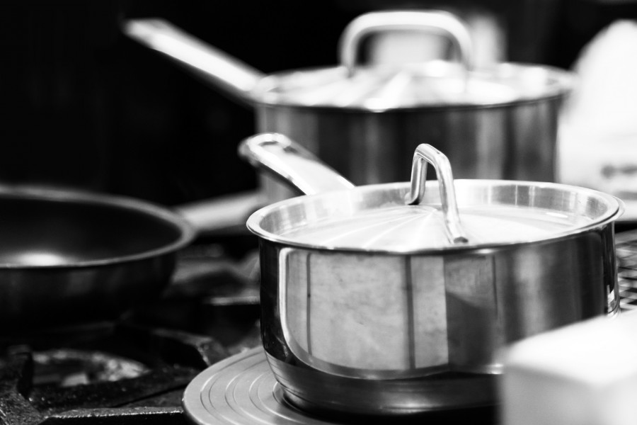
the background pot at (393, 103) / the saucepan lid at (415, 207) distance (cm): 19.8
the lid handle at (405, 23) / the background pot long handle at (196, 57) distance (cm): 18.7
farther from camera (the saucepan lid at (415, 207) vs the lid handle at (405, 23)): lid handle
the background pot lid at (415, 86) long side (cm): 20.0
